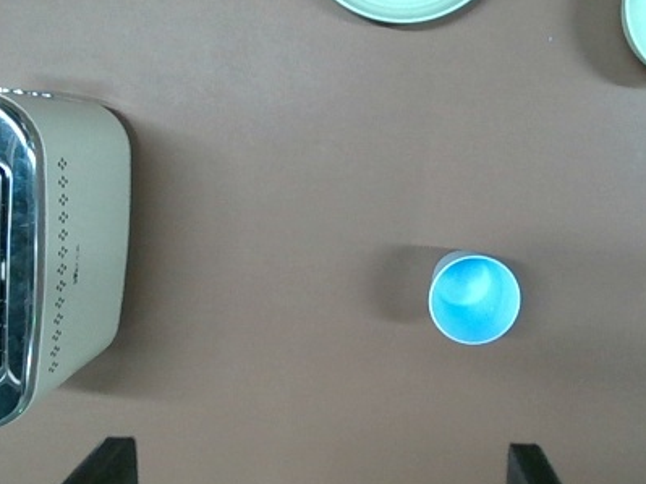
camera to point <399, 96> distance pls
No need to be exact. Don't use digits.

Twenty-three inches.

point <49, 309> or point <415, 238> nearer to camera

Point <49, 309>.

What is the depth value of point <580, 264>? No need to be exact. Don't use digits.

Twenty-three inches.

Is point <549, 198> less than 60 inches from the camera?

Yes.

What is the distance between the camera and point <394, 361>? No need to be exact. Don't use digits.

Twenty-five inches.

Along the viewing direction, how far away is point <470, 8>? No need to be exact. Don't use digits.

Twenty-two inches.

